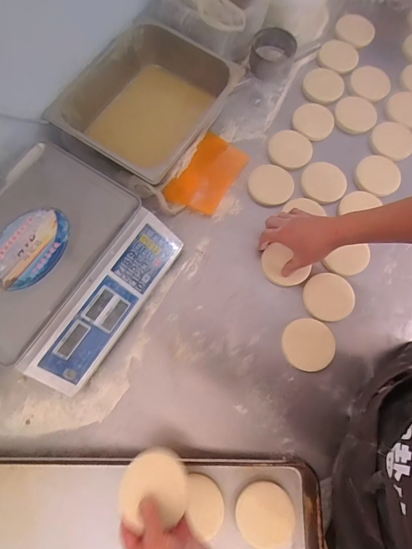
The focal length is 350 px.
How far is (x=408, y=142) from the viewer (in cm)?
79.0

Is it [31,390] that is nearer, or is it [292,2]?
[31,390]

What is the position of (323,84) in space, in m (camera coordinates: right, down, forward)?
(0.283, -0.458, 0.819)

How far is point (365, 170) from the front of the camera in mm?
735

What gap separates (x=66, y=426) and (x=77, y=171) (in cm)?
44.1

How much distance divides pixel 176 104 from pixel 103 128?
196 millimetres

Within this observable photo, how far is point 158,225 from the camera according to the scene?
0.64 meters

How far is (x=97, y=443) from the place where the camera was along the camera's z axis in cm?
61.0

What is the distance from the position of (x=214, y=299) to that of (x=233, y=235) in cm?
14.5

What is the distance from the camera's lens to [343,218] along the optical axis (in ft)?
1.83

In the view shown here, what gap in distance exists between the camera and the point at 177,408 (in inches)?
24.36

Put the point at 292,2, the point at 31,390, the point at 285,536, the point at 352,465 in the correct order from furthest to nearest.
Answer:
1. the point at 292,2
2. the point at 31,390
3. the point at 285,536
4. the point at 352,465

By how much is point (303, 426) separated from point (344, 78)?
752 mm

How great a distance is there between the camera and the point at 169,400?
2.036 feet

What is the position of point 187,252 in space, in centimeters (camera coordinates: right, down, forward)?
(-3.6, -4.3, 69.4)

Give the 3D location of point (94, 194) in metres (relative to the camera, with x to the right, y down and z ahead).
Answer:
(-0.194, -0.140, 0.607)

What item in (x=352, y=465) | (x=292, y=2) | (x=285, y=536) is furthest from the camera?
(x=292, y=2)

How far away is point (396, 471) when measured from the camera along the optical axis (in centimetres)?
34.2

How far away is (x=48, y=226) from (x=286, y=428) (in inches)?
21.21

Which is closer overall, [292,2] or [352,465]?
[352,465]

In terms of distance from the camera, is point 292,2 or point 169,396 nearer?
point 169,396

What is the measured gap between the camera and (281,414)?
0.62 metres

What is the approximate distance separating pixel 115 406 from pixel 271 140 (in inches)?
24.01
